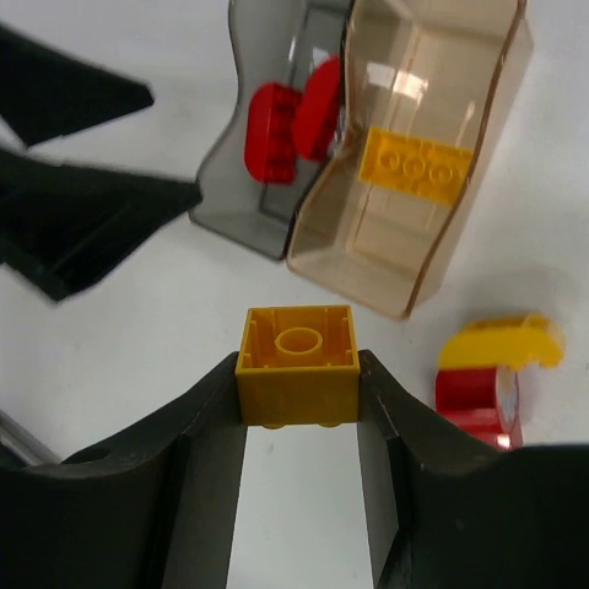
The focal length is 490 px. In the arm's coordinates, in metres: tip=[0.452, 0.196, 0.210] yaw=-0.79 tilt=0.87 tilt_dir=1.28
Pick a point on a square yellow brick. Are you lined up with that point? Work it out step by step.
Square yellow brick: at (297, 354)
Spot straight below the gripper: (303, 360)
Gap right in the picture ≈ 0.005 m
Gap up in the picture ≈ 0.005 m
Picture right, in the arm's axes = (cos(yaw), sin(yaw)) = (cos(-0.79), sin(-0.79)) = (0.704, -0.710)
Picture up, in the arm's axes = (-sin(yaw), cos(yaw)) = (0.710, 0.704)
Move = gap right · picture right + gap up · picture up = 0.005 · (0.704, -0.710) + 0.005 · (0.710, 0.704) = (0.007, 0.000) m
Target = tip + move = (0.452, 0.196) + (0.007, 0.000) = (0.459, 0.196) m
Length of the move = √(0.007² + 0.000²) = 0.007 m
Lined up (within 0.02 m)? 0.007 < 0.02, so yes
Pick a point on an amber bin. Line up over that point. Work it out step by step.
Amber bin: at (385, 252)
Spot straight below the gripper: (303, 360)
Gap right in the picture ≈ -0.046 m, ignoring height (the point only appears right of the landing spot because of the viewpoint)
Gap up in the picture ≈ 0.025 m
Picture right, in the arm's axes = (cos(yaw), sin(yaw)) = (cos(-0.79), sin(-0.79)) = (0.704, -0.710)
Picture up, in the arm's axes = (-sin(yaw), cos(yaw)) = (0.710, 0.704)
Move = gap right · picture right + gap up · picture up = -0.046 · (0.704, -0.710) + 0.025 · (0.710, 0.704) = (-0.015, 0.050) m
Target = tip + move = (0.452, 0.196) + (-0.015, 0.050) = (0.437, 0.246) m
Length of the move = √((-0.015)² + 0.050²) = 0.052 m
Lined up to begin with (within 0.02 m)? 0.052 ≥ 0.02, so no
